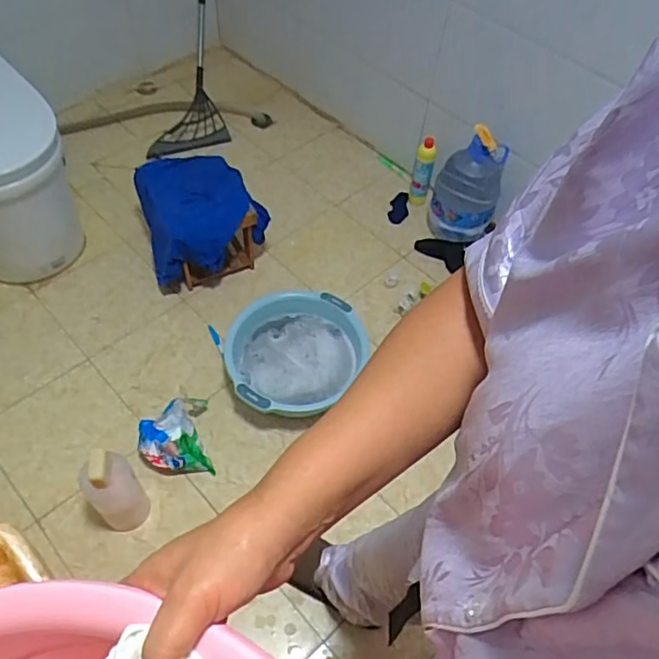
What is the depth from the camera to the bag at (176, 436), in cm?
149.6
